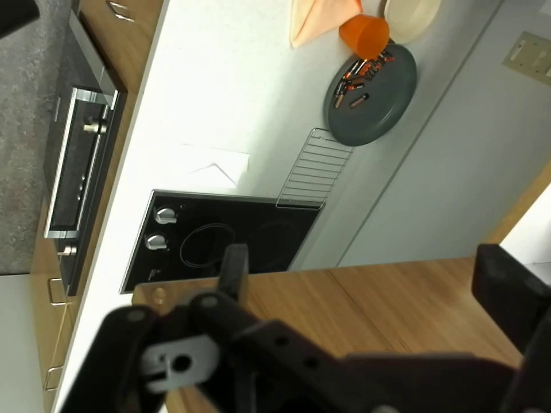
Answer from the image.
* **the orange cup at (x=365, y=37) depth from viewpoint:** 82 centimeters
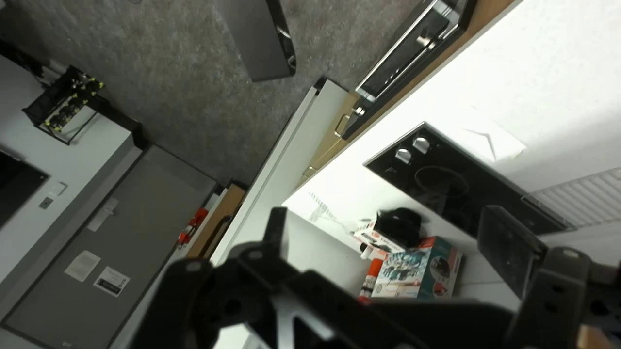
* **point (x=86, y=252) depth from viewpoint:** 403 centimeters
